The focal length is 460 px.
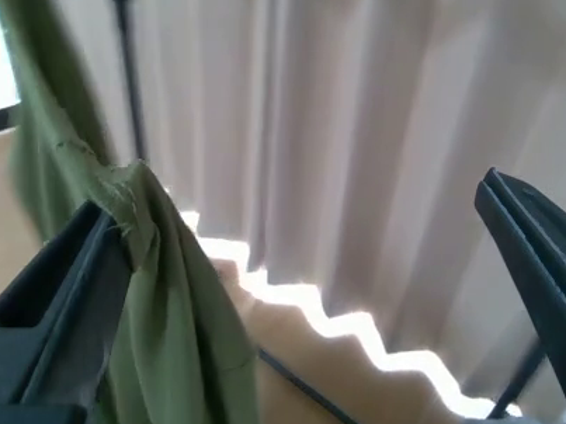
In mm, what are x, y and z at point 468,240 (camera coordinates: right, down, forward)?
(339, 52, 838)

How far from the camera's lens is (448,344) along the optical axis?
1.019m

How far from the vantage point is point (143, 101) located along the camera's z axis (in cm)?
111.0

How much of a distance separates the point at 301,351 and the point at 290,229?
286 millimetres

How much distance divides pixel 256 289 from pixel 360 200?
440 millimetres

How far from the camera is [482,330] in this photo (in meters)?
0.957

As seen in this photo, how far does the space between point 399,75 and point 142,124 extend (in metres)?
0.689

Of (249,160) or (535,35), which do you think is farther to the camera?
(249,160)

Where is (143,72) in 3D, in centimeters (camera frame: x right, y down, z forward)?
(-32.2, -32.4, 105.7)

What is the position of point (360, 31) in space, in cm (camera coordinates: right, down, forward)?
(12.8, -29.7, 75.1)

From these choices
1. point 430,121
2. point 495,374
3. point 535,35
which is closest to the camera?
point 535,35

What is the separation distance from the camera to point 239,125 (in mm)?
1001

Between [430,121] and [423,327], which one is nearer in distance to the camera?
[430,121]

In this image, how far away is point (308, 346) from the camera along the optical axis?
3.565ft

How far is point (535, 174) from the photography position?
0.702 m

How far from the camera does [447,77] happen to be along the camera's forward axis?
72.0 cm

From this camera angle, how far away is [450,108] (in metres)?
0.748

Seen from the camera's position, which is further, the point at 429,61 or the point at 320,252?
the point at 320,252

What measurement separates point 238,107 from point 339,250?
38.2 cm

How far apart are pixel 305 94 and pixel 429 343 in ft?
2.035

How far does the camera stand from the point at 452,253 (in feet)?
2.873

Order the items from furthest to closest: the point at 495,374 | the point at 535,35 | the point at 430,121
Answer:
the point at 495,374
the point at 430,121
the point at 535,35

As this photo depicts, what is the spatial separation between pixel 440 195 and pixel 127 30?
0.744 metres
